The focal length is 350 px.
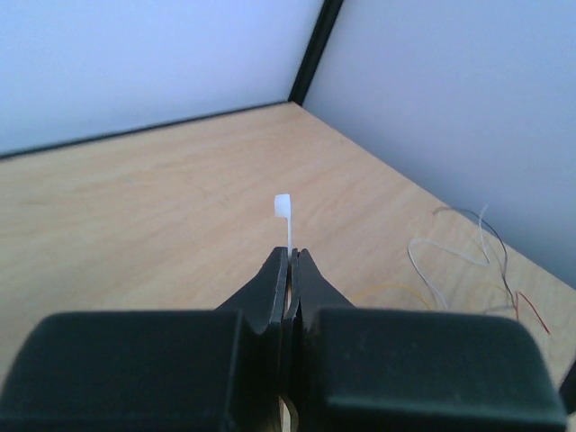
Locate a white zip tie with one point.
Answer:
(282, 208)

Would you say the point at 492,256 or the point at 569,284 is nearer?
the point at 492,256

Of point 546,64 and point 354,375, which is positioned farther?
point 546,64

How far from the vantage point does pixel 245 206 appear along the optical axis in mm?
441

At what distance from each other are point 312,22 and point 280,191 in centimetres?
41.4

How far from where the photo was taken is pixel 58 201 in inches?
13.64

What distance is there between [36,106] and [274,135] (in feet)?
1.107

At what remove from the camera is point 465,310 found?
43.7 centimetres

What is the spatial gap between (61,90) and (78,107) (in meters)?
0.031

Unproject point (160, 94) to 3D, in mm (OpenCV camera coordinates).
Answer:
(-191, -184, 523)

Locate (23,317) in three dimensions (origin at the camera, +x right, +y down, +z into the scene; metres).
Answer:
(-0.196, 0.074, 0.257)

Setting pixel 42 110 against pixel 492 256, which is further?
pixel 492 256

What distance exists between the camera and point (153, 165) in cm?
43.8

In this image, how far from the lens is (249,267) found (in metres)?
0.369

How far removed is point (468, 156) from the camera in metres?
0.655

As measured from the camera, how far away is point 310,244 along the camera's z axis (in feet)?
1.406

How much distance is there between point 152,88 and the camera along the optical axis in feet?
1.656

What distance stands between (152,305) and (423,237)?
0.397 metres
